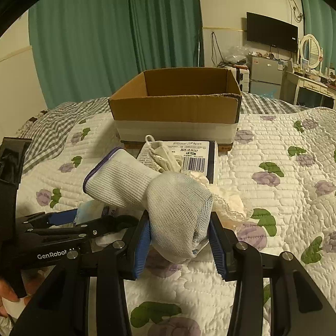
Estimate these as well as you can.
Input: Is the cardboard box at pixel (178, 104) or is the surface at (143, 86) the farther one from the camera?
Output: the surface at (143, 86)
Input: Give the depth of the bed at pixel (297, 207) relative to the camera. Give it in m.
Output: ~0.170 m
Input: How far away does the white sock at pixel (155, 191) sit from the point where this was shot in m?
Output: ~0.113 m
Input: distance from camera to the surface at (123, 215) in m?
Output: ~0.161 m
